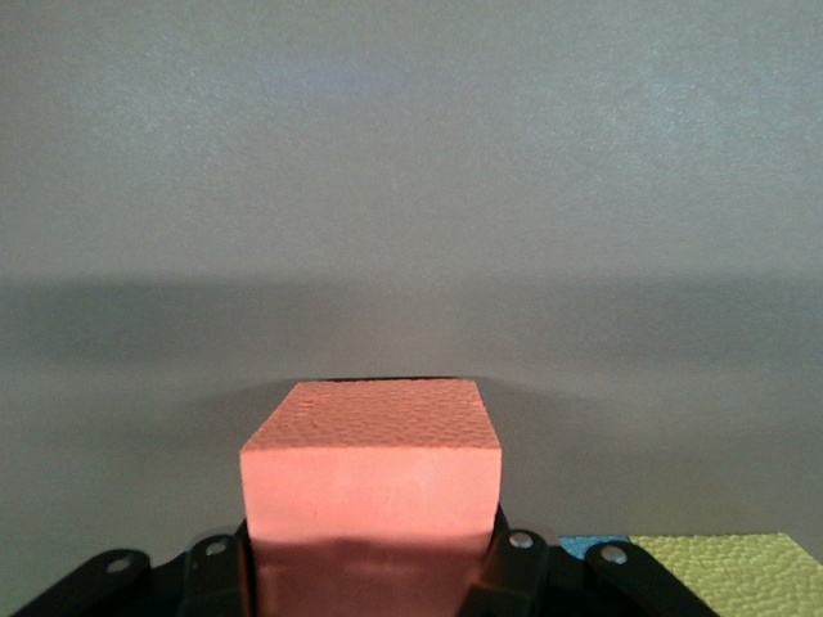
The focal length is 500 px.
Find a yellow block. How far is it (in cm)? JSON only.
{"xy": [761, 575], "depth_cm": 17.8}
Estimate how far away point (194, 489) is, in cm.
19.1
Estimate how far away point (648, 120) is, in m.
0.157
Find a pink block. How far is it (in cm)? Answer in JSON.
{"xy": [373, 476], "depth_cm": 10.8}
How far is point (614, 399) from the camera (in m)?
0.180
